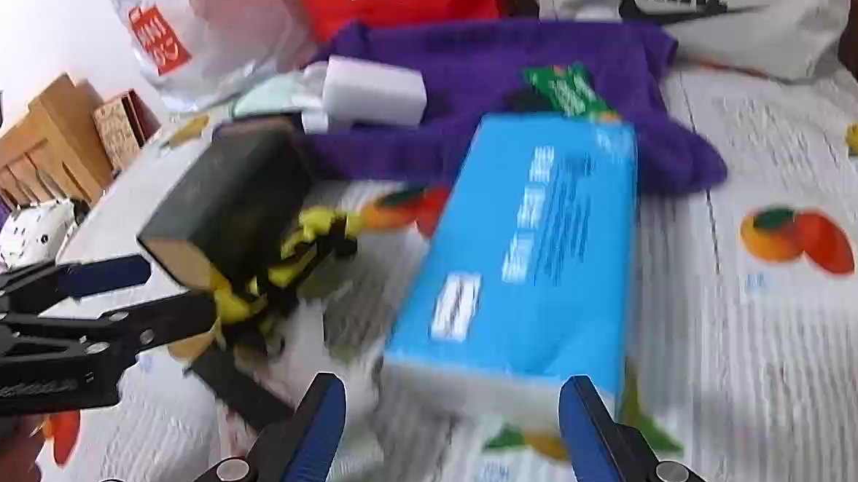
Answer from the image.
width of the blue tissue pack? Measure in centimetres. Roughly is fine. Just the number. 8
Roughly how far is the blue tissue pack at [522, 294] from the purple towel at [469, 64] in the actual scene? Measure in centimetres. Roughly is fine. Just the number. 32
